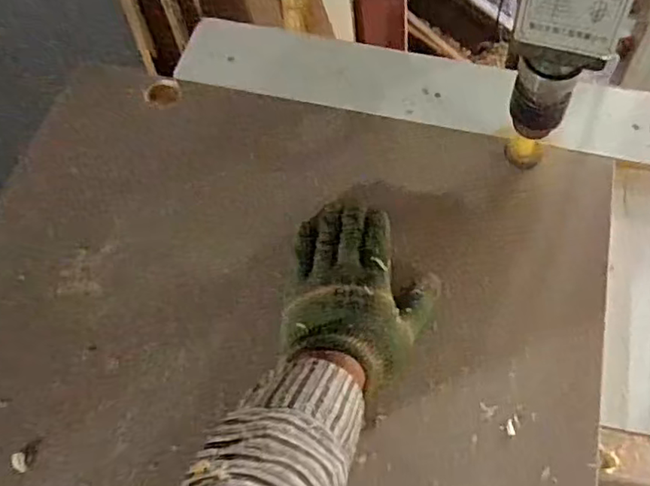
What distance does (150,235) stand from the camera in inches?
24.66

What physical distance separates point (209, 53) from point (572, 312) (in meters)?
0.489

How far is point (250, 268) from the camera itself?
0.615 metres

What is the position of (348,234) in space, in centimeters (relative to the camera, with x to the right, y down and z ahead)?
(2.4, -0.9, 56.4)

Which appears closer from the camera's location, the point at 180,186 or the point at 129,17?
the point at 180,186

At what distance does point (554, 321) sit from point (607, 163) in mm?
182

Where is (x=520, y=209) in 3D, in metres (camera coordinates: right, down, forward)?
(0.196, -0.033, 0.572)

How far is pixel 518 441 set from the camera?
0.501 m

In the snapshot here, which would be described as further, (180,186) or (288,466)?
(180,186)

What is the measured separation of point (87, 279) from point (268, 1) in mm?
656

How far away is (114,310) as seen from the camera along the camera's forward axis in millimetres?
588

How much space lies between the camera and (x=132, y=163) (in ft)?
2.169

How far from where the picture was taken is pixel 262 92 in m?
0.675

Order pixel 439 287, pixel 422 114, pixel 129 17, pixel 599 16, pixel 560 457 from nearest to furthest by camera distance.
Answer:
pixel 599 16, pixel 560 457, pixel 439 287, pixel 422 114, pixel 129 17

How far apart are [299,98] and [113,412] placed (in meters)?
0.351

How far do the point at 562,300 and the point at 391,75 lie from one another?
0.306 metres

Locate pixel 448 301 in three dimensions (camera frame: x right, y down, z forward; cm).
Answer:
(11.5, 5.4, 54.6)

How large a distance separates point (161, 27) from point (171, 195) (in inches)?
17.71

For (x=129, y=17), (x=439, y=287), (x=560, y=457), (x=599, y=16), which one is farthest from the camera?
(x=129, y=17)

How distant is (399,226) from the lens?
58.2cm

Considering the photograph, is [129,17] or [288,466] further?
[129,17]

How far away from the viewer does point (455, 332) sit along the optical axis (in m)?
0.537

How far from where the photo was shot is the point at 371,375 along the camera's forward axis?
49.7cm
